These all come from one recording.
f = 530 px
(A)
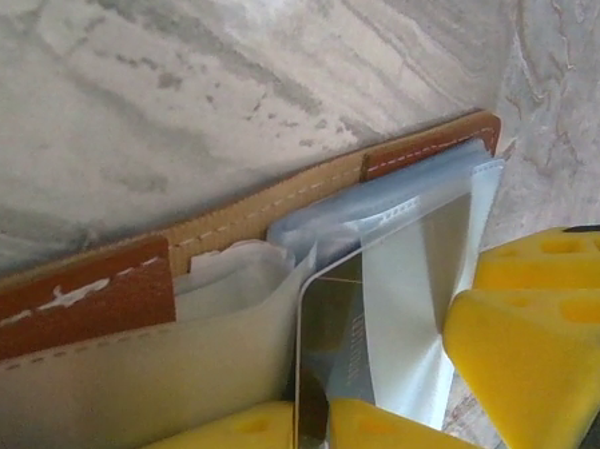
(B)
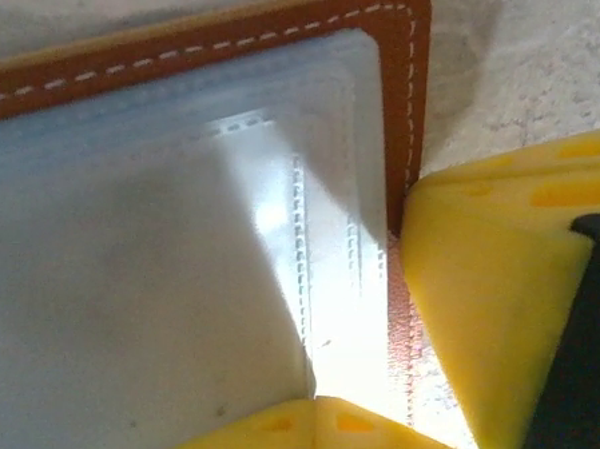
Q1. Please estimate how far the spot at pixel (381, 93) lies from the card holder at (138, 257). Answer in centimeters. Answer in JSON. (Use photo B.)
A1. {"estimate_cm": 4.0}

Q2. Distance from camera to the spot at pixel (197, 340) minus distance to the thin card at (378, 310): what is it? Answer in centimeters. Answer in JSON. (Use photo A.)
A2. {"estimate_cm": -2.9}

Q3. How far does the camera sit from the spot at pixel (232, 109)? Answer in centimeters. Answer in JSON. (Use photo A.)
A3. {"estimate_cm": 6.9}

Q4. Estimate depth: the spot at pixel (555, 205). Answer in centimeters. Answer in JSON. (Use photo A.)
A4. {"estimate_cm": 22.6}

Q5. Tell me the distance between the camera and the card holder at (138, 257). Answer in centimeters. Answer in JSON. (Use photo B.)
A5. {"estimate_cm": 6.4}

